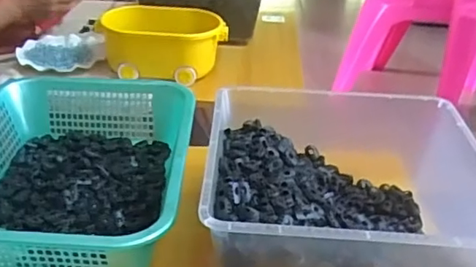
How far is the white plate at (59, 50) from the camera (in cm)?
116.5
